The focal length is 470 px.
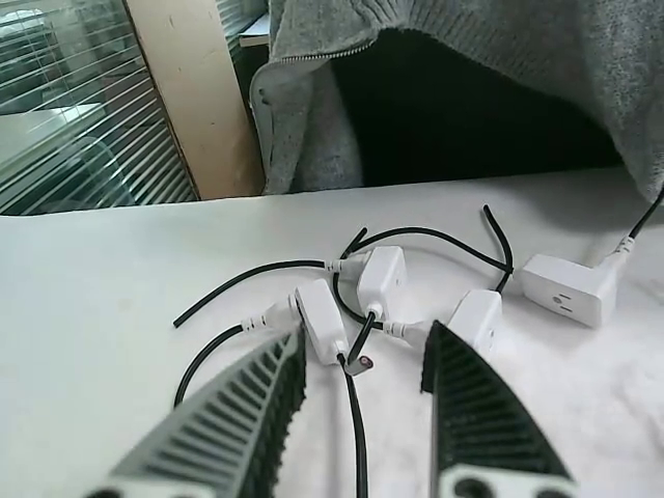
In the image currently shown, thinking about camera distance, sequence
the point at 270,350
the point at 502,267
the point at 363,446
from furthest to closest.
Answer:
1. the point at 502,267
2. the point at 363,446
3. the point at 270,350

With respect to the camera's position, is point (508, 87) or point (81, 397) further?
point (508, 87)

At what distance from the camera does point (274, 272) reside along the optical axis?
0.31 m

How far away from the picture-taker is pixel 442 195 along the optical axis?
0.35 meters

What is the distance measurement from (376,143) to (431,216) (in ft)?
0.41

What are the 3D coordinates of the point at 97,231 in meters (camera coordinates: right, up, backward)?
(-0.177, 0.010, -0.369)

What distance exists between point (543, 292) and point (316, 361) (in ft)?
0.40

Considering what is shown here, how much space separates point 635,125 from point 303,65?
0.721 feet

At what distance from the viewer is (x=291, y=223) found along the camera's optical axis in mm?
344

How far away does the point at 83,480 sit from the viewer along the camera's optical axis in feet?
0.69

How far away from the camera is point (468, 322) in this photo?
230 mm

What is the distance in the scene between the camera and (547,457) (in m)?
0.08

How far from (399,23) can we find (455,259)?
17.1cm

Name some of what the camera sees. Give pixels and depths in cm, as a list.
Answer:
- socket block (566, 292): 23.8 cm

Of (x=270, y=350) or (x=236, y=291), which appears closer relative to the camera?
(x=270, y=350)

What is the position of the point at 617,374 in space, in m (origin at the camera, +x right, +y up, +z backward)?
(0.136, -0.060, -0.219)

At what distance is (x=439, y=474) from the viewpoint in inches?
3.05

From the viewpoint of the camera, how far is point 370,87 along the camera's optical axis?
398mm
